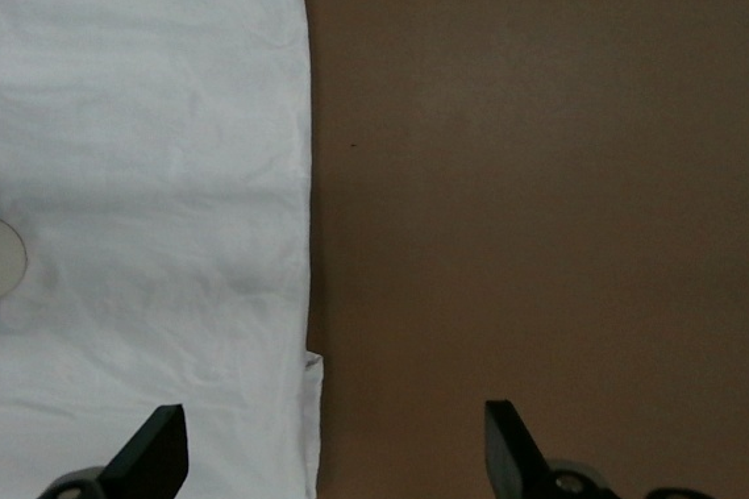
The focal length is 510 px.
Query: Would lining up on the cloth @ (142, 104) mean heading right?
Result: No
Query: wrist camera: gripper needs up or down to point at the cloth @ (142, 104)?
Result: Up in the wrist-cam view.
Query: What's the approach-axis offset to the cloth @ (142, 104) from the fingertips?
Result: Roughly 35.1 cm.
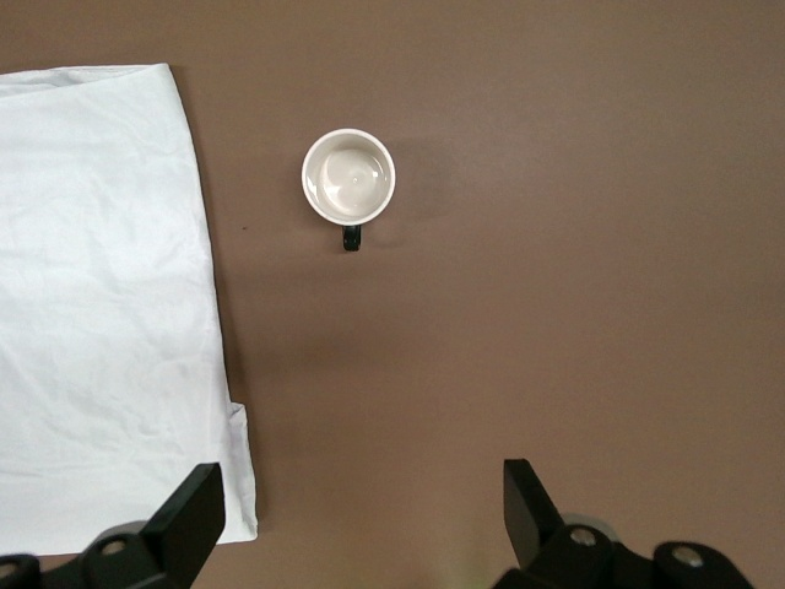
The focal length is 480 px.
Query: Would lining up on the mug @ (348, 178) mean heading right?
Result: No
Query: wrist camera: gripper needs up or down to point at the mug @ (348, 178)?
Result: Up in the wrist-cam view.
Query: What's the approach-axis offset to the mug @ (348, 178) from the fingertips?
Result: Roughly 40.6 cm.
